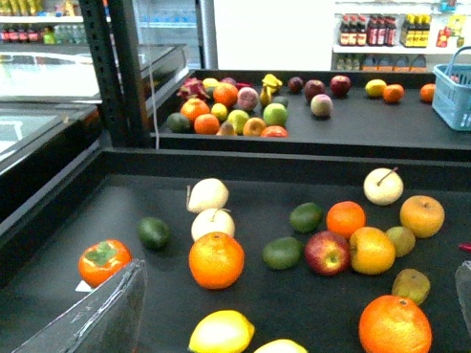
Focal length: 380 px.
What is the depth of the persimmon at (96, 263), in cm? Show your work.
Real size ~ 8.8 cm
Edge pixels: (80, 276), (123, 244)
Apparent size = sqrt((123 - 80)**2 + (276 - 244)**2) = 54 px
Depth = focal length * real size / apparent size = 380 * 8.8 / 54 = 61.9 cm
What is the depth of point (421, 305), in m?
0.631
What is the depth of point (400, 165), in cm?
96.0
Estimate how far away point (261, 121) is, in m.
1.244
